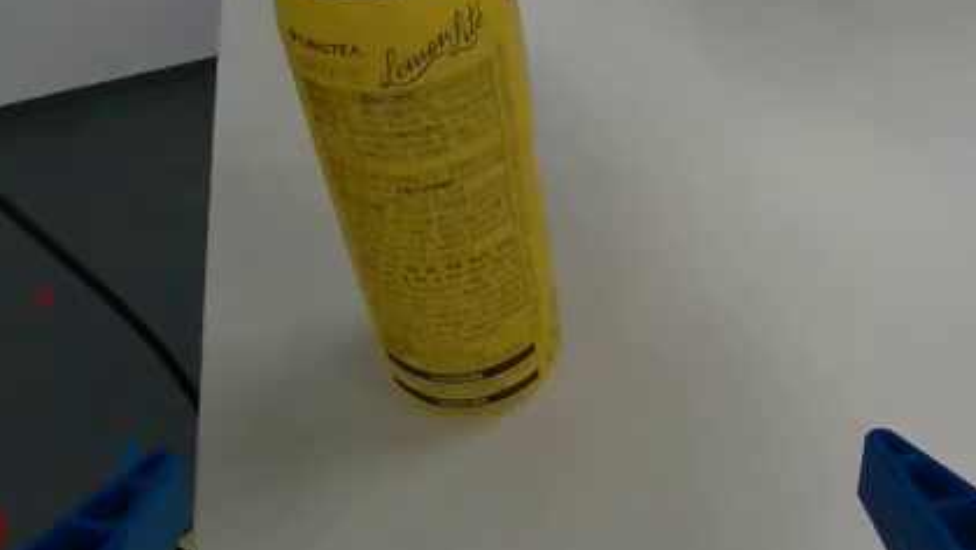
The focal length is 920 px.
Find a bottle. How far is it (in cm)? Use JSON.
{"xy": [399, 31], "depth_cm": 21.6}
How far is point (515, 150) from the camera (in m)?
0.257
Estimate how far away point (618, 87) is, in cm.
46.0
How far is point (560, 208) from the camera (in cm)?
39.2
